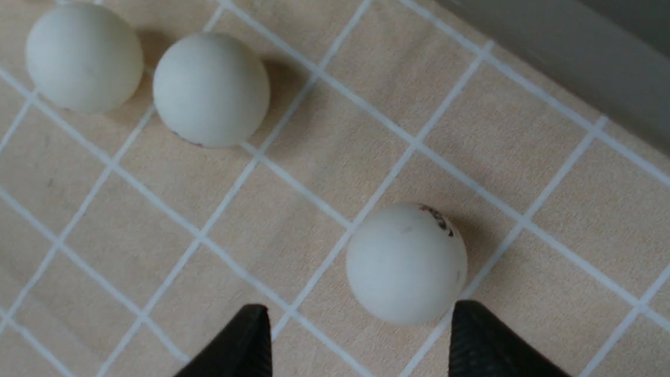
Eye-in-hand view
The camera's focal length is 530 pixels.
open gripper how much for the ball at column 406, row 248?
38 mm
